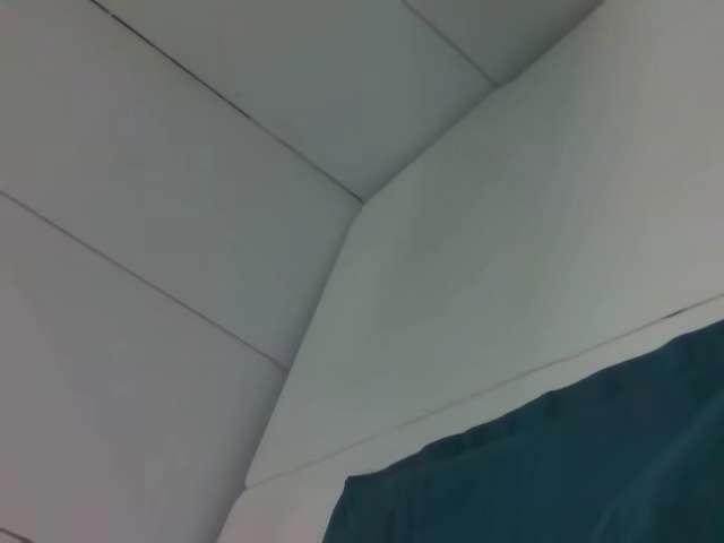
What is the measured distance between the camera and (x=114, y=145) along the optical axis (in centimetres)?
107.9

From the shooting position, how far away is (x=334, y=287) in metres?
1.18

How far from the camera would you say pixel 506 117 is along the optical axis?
0.95 m

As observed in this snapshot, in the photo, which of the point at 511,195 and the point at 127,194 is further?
the point at 127,194

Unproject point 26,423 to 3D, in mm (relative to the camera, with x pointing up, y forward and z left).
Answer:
(-192, 889, 440)

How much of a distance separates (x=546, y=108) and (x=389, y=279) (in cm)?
30.9

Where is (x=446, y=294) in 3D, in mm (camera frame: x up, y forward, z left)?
(-23, 776, -88)

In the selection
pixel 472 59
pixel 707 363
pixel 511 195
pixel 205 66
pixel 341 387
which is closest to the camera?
pixel 707 363

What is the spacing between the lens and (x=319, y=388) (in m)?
0.95

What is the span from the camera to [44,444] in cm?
89.4

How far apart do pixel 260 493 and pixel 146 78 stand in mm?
698

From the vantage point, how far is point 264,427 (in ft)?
3.50

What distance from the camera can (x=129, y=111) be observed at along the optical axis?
43.76 inches

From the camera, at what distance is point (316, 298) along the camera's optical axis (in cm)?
120.7

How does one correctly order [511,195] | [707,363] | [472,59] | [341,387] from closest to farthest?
[707,363], [511,195], [341,387], [472,59]

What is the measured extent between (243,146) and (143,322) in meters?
0.38

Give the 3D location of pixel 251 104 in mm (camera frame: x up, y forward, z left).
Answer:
(296, 1199, 204)

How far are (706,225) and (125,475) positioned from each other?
2.579ft

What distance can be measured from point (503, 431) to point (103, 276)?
0.69 m

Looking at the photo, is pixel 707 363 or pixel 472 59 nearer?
pixel 707 363

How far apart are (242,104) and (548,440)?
0.90m

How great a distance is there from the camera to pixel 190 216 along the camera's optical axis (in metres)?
1.12
